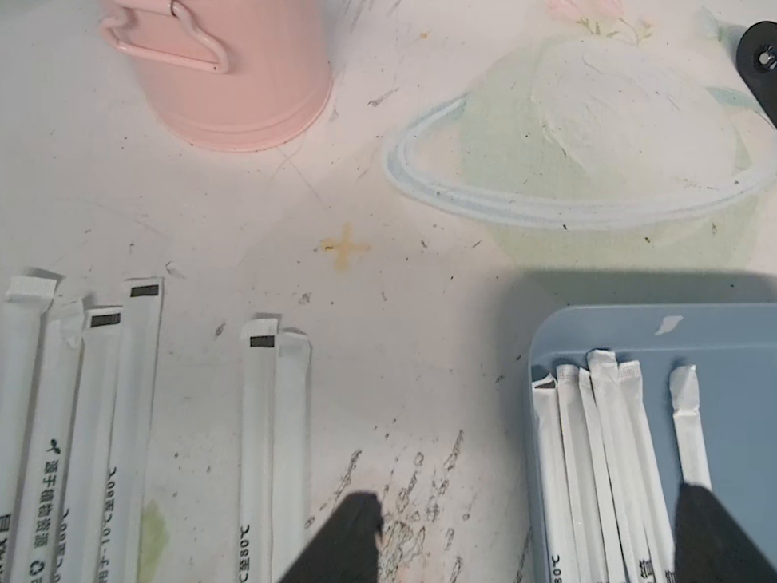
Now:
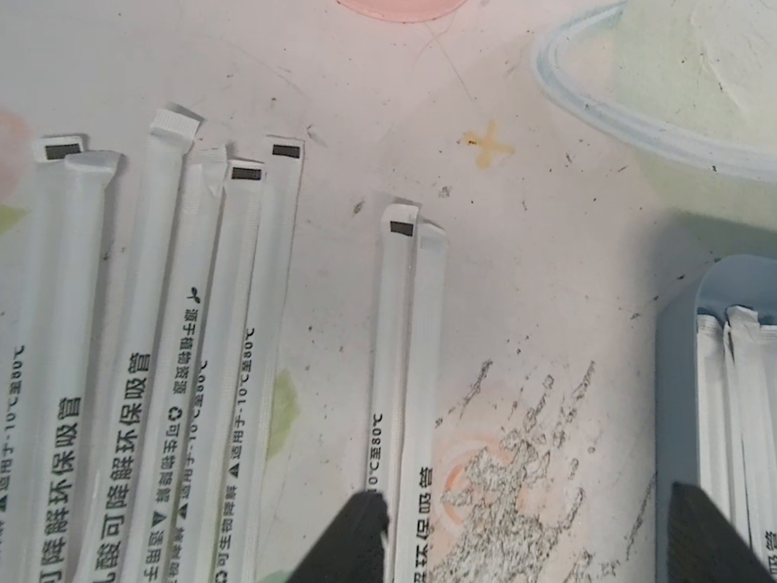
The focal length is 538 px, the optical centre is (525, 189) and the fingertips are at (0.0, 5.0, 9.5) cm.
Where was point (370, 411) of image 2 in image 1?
[239, 524]
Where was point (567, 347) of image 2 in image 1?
[435, 422]
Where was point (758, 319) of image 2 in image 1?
[615, 359]
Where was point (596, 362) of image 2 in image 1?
[465, 430]
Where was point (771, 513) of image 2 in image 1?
[644, 540]
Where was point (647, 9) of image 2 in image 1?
[489, 96]
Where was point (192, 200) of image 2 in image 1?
[50, 355]
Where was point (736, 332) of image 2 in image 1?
[596, 375]
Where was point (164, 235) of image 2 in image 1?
[24, 394]
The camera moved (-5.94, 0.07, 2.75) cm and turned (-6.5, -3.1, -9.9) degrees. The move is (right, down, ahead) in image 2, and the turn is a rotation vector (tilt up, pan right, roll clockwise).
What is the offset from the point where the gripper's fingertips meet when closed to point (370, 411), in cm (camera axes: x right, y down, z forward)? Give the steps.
Same point in image 1: (239, 524)
Lens distortion: small
With the camera's turn undone = (239, 524) rotated by (6.5, 3.1, 9.9) degrees = (246, 391)
Disparity in x = 246 - 370 = -124 px
Pixels from centre = 246 - 525 = -279 px
Depth = (focal length * move right - pixels from centre * move ahead) / disparity = (538 * (-5.94) - (-279) * 2.75) / (-124) = (-3195.72 - (-767.25)) / (-124) = -2428.47 / (-124) = 19.6 cm
Right of the camera ≈ -5.6 cm
Down from the camera ≈ 7.5 cm
Offset = (right, down, depth) - fingertips = (-5.6, 7.5, 19.6) - (0.0, 5.0, 9.5) = (-5.6, 2.5, 10.1) cm
Is that point where the fingertips would close? no
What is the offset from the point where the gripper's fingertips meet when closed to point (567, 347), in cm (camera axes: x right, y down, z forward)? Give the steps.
Same point in image 1: (435, 422)
Lens distortion: small
With the camera's turn undone = (435, 422) rotated by (6.5, 3.1, 9.9) degrees = (436, 336)
Disparity in x = 436 - 567 = -131 px
Pixels from centre = 436 - 525 = -89 px
Depth = (focal length * move right - pixels from centre * move ahead) / disparity = (538 * (-5.94) - (-89) * 2.75) / (-131) = (-3195.72 - (-244.75)) / (-131) = -2950.97 / (-131) = 22.5 cm
Right of the camera ≈ 1.8 cm
Down from the camera ≈ 6.2 cm
Offset = (right, down, depth) - fingertips = (1.8, 6.2, 22.5) - (0.0, 5.0, 9.5) = (1.8, 1.2, 13.0) cm
Is that point where the fingertips would close? no
